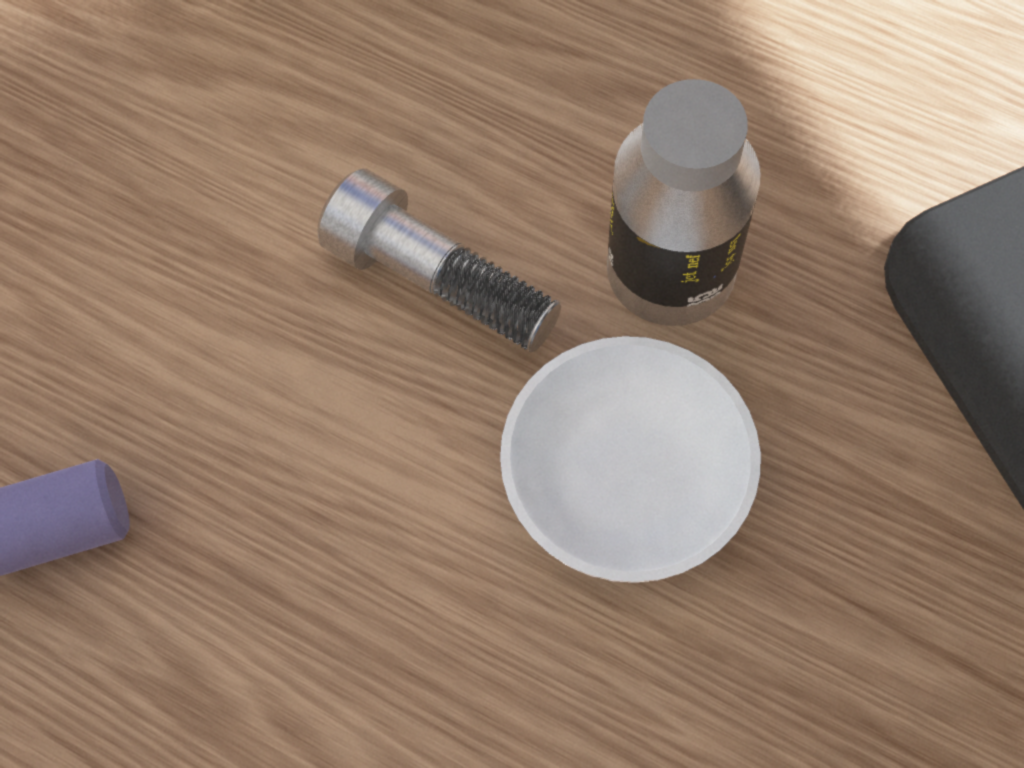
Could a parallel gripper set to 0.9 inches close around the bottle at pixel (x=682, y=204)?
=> no
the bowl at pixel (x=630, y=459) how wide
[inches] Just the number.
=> 3.2
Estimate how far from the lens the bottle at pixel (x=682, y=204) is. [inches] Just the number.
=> 17.2
